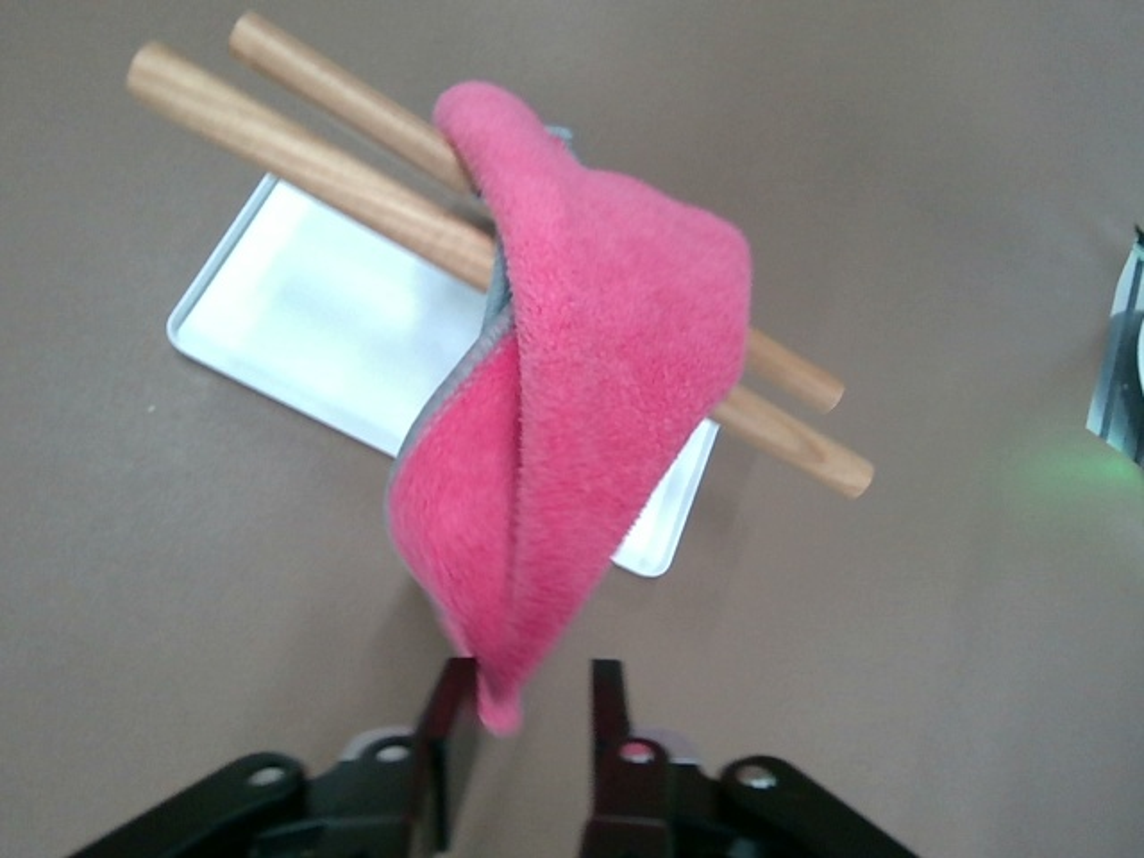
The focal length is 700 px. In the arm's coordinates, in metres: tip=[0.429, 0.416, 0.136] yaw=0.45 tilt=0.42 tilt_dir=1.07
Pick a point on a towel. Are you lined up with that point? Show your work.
Towel: at (533, 460)
Going straight down, the gripper lands at: (443, 633)
Error right in the image ≈ -0.006 m (measured in the arm's xy plane; from this camera angle, the point appears right of the landing spot)
Error up in the image ≈ 0.055 m
Image right, in the arm's axes = (cos(yaw), sin(yaw)) = (cos(0.45), sin(0.45)) = (0.900, 0.435)
Image up, in the arm's axes = (-sin(yaw), cos(yaw)) = (-0.435, 0.900)
Move = error right × image right + error up × image up = -0.006 × (0.900, 0.435) + 0.055 × (-0.435, 0.900) = (-0.029, 0.047) m
New position = tip + move = (0.429, 0.416) + (-0.029, 0.047) = (0.400, 0.463) m
Length of the move = √((-0.029)² + 0.047²) = 0.055 m
Lined up (within 0.02 m)? 0.055 ≥ 0.02, so no
